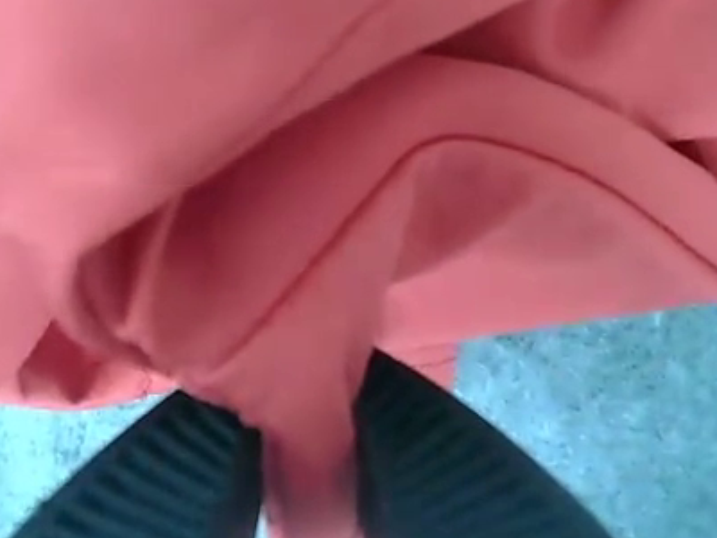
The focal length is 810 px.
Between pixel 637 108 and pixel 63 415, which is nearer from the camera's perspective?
pixel 637 108

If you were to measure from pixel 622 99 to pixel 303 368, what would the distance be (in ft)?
0.219

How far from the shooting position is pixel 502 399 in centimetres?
19.4

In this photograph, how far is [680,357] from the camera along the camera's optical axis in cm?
18.7

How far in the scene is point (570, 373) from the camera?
0.191 meters

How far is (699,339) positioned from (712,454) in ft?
0.098

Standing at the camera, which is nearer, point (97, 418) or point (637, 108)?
point (637, 108)

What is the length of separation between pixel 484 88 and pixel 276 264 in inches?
1.61

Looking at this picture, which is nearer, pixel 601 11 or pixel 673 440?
pixel 601 11

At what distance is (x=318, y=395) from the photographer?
113mm

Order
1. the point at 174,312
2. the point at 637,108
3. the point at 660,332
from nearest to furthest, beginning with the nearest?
the point at 174,312, the point at 637,108, the point at 660,332

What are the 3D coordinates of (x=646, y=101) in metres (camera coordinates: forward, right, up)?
(0.129, 0.046, 0.027)

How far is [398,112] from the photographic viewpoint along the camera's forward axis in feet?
0.375

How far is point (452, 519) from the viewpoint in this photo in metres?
0.092

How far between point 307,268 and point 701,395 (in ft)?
0.402

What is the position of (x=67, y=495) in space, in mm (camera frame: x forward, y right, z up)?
(93, -33, -25)

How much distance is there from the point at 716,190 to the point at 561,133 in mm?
32

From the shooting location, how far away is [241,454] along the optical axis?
0.105 m

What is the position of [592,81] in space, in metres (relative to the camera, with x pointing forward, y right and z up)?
(0.127, 0.037, 0.030)

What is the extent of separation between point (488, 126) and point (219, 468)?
61 millimetres

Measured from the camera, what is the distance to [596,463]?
0.649 ft

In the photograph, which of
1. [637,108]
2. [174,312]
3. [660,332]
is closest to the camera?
[174,312]

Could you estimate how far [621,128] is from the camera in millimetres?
126
